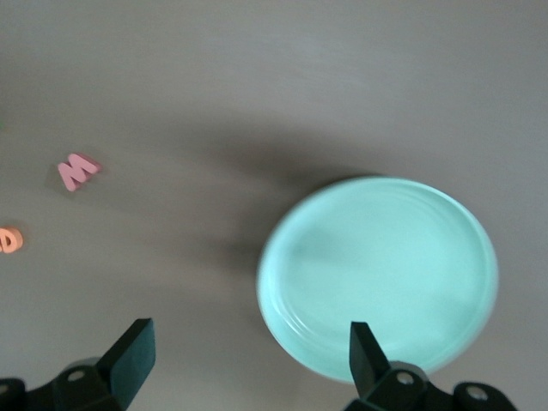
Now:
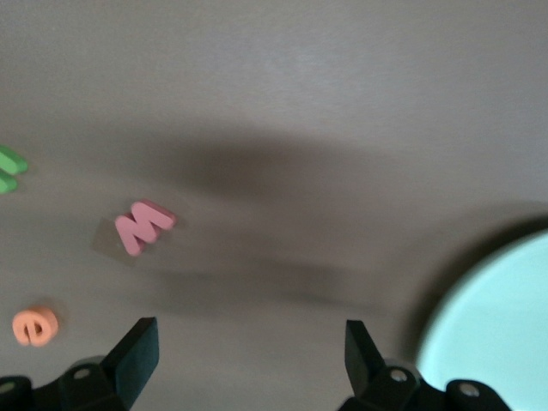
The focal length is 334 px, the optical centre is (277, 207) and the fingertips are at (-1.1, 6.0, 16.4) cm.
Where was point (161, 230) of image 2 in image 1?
[89, 174]
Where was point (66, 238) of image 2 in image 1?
[26, 177]
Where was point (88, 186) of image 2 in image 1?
[41, 141]
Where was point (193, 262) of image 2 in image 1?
[113, 199]
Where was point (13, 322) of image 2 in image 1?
out of view
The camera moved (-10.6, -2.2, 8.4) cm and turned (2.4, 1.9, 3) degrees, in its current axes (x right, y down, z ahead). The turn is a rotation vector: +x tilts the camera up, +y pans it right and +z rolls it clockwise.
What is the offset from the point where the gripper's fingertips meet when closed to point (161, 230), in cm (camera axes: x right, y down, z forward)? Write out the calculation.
In image 1: (89, 174)
Lens distortion: small
With the camera's turn undone = (89, 174) rotated by (-2.4, -1.9, -3) degrees = (74, 198)
Disparity in x = 74 − 161 = -87 px
Pixels from centre = 74 − 277 = -203 px
Depth = (focal length × move right − pixels from centre × move ahead) ÷ disparity = (334 × (-10.6) − (-203) × 8.4) ÷ (-87) = (-3540.4 − (-1705.2)) ÷ (-87) = -1835.2 ÷ (-87) = 21.1 cm
Right of the camera = (x − centre x) × depth ÷ focal length = (161 − 277) × 21.1 ÷ 334 = -7.3 cm
Down from the camera = (y − centre y) × depth ÷ focal length = (230 − 207) × 21.1 ÷ 334 = 1.5 cm
Offset = (right, down, depth) − fingertips = (-7.3, 1.5, 21.1) − (-1.1, 6.0, 16.4) = (-6.2, -4.5, 4.7) cm
Between the fingers? no
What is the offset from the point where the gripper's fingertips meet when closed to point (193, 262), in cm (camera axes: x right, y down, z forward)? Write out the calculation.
In image 1: (113, 199)
Lens distortion: small
With the camera's turn undone = (113, 199) rotated by (-2.4, -1.9, -3) degrees = (99, 222)
Disparity in x = 99 − 193 = -94 px
Pixels from centre = 99 − 277 = -178 px
Depth = (focal length × move right − pixels from centre × move ahead) ÷ disparity = (334 × (-10.6) − (-178) × 8.4) ÷ (-94) = (-3540.4 − (-1495.2)) ÷ (-94) = -2045.2 ÷ (-94) = 21.8 cm
Right of the camera = (x − centre x) × depth ÷ focal length = (193 − 277) × 21.8 ÷ 334 = -5.5 cm
Down from the camera = (y − centre y) × depth ÷ focal length = (262 − 207) × 21.8 ÷ 334 = 3.6 cm
Offset = (right, down, depth) − fingertips = (-5.5, 3.6, 21.8) − (-1.1, 6.0, 16.4) = (-4.4, -2.4, 5.4) cm
Between the fingers? no
